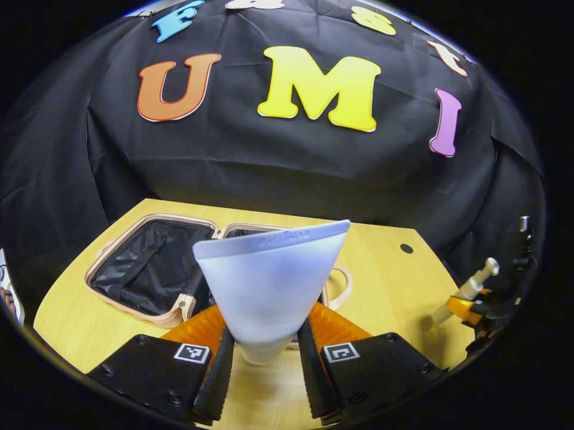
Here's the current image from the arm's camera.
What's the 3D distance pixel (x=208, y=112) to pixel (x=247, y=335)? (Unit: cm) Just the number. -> 59.7
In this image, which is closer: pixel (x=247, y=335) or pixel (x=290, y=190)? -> pixel (x=247, y=335)
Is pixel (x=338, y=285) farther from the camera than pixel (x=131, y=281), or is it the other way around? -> pixel (x=338, y=285)
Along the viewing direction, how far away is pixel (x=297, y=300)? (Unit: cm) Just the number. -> 7.7
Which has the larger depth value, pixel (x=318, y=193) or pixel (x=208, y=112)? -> pixel (x=318, y=193)
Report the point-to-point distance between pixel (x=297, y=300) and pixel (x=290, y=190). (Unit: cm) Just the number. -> 53.7
